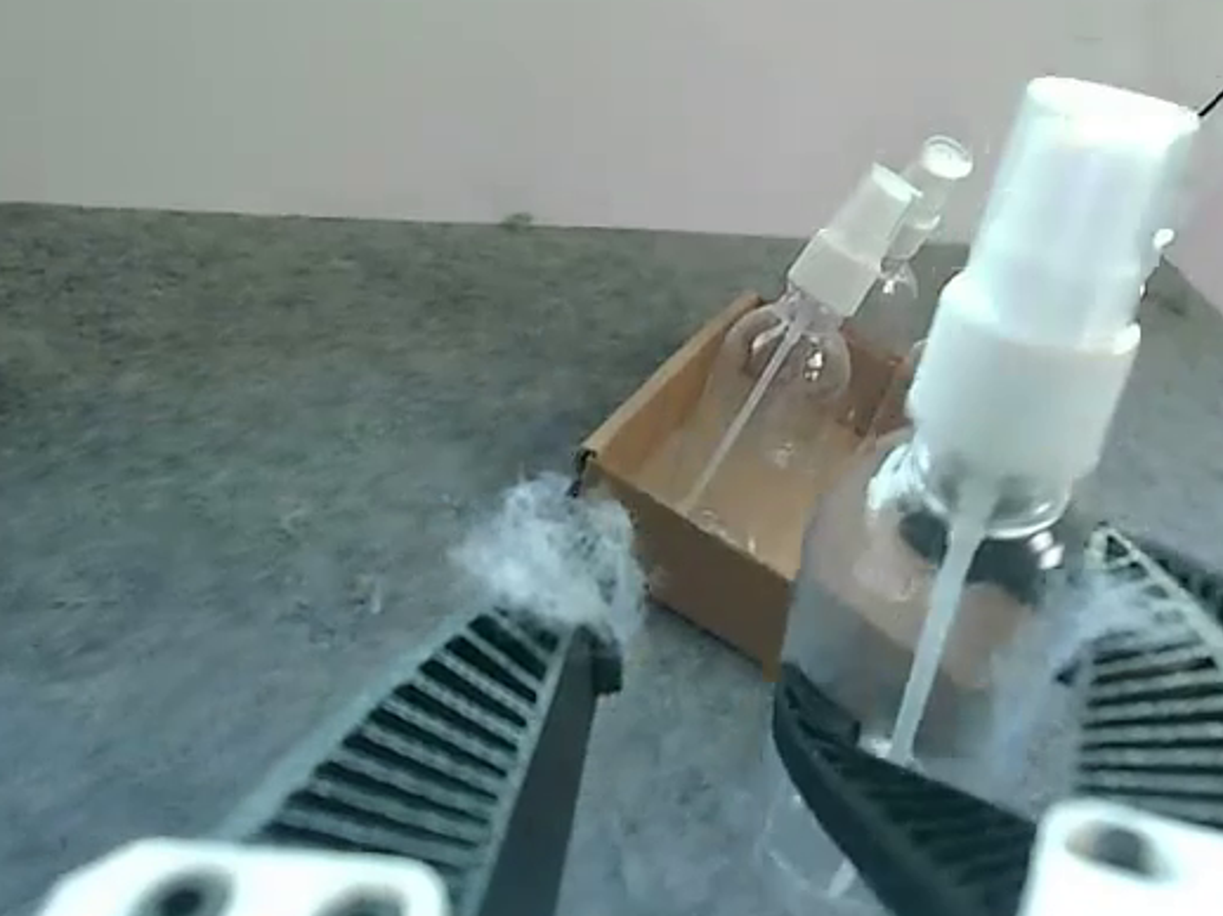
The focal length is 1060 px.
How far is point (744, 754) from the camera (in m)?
0.31
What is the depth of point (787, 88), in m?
0.54
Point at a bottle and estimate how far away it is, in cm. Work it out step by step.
Location: (768, 404)
Edge pixels: (731, 330), (849, 370)
Apparent size = sqrt((849 - 731)^2 + (370 - 330)^2) = 125 px
Actual size: about 3.8 cm
Depth = focal length * actual size / apparent size = 1060 * 3.8 / 125 = 32.2 cm
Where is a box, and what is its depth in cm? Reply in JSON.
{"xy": [730, 591], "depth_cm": 33.0}
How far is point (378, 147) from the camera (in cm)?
47.1
